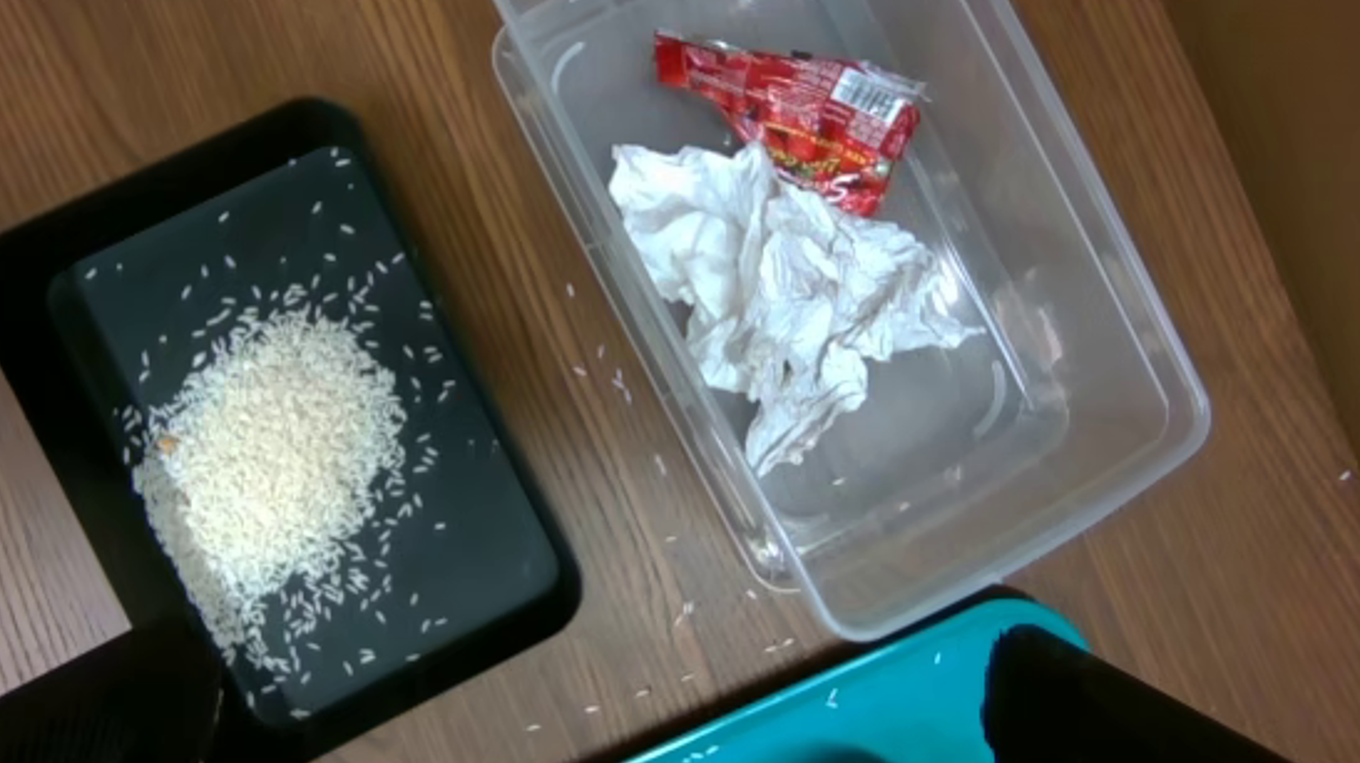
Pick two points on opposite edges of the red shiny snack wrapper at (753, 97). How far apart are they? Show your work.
True size ≈ 12.7 cm
Edges: (657, 61), (901, 154)
Size in the image = √((901 - 657)² + (154 - 61)²) = 261 px
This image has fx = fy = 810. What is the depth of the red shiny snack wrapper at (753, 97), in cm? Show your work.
Depth = focal length × true size / size in the image = 810 × 12.7 / 261 = 39.4 cm
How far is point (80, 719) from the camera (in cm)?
7.2
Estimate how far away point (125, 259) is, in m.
0.39
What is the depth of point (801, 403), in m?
0.40
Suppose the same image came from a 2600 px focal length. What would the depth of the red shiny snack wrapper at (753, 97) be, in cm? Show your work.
Depth = focal length × true size / size in the image = 2600 × 12.7 / 261 = 126.5 cm
